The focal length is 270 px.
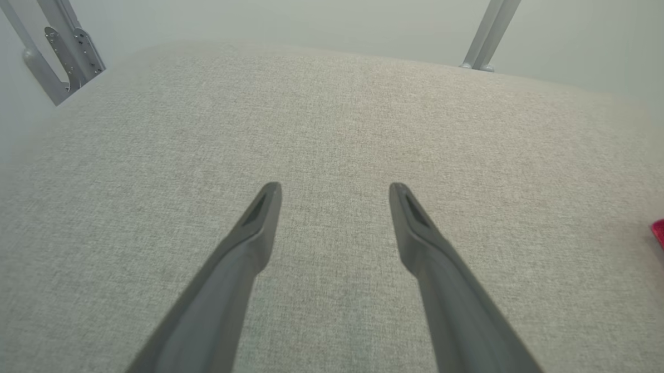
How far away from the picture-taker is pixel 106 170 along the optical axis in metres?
0.19

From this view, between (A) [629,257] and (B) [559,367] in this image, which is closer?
(B) [559,367]

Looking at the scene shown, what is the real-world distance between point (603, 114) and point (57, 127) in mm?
544

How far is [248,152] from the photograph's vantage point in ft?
0.68

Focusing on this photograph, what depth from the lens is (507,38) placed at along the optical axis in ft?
2.00

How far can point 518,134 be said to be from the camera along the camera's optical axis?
250 mm

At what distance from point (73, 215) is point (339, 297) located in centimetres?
17.4

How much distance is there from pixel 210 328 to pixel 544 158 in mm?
276

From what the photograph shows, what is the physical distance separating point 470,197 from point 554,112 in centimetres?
18.3

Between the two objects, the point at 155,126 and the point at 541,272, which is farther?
the point at 155,126

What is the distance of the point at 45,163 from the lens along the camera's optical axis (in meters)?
0.19

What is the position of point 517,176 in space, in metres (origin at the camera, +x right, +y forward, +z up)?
(0.147, 0.215, 0.008)

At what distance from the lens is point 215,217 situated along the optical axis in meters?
0.17

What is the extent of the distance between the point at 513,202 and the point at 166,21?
0.74 metres

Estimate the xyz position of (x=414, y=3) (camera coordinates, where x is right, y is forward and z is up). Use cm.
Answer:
(17.5, 55.3, 38.6)

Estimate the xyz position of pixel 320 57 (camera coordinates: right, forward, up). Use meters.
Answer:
(-0.013, 0.320, 0.154)

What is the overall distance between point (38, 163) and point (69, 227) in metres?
0.08

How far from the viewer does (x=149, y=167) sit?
0.626 ft

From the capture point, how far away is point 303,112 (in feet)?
0.80

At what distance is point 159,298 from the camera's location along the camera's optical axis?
0.14 metres

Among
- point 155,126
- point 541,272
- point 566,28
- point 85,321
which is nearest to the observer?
point 85,321

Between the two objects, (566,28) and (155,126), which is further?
(566,28)

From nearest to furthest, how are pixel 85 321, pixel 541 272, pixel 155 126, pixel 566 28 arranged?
pixel 85 321, pixel 541 272, pixel 155 126, pixel 566 28
